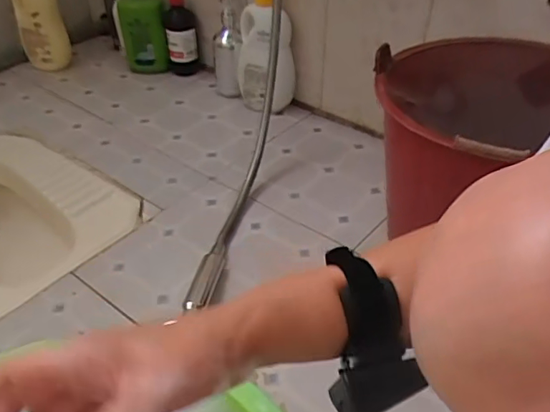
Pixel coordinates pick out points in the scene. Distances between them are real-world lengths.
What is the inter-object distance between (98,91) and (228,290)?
0.653 m

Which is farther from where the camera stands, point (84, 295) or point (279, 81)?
point (279, 81)

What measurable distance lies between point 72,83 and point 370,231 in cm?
76.9

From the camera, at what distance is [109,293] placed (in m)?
0.730

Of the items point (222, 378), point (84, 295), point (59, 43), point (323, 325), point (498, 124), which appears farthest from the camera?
point (59, 43)

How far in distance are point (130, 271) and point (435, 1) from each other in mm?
642

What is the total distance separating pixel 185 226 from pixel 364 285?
21.22 inches

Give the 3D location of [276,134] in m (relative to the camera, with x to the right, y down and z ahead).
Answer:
(0.001, -0.142, 1.055)

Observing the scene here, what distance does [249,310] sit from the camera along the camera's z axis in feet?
1.033

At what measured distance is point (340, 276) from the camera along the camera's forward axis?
0.339 m

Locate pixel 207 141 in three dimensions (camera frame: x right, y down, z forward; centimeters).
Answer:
(-13.1, -12.4, 101.6)

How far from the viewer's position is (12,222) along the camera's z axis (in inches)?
43.70

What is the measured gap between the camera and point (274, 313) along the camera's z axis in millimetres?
317

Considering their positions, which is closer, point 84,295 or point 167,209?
point 84,295

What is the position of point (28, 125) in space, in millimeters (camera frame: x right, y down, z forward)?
(-508, -164, 1078)

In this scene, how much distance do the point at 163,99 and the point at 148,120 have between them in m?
0.074

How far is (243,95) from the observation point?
1.109 metres

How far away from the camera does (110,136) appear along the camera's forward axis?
3.427 feet

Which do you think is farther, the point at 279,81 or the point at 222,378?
the point at 279,81

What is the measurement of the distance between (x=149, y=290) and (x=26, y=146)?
498 millimetres

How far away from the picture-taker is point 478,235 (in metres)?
0.200

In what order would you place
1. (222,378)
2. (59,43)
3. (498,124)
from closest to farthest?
(222,378) < (498,124) < (59,43)

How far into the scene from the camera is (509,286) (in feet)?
0.601
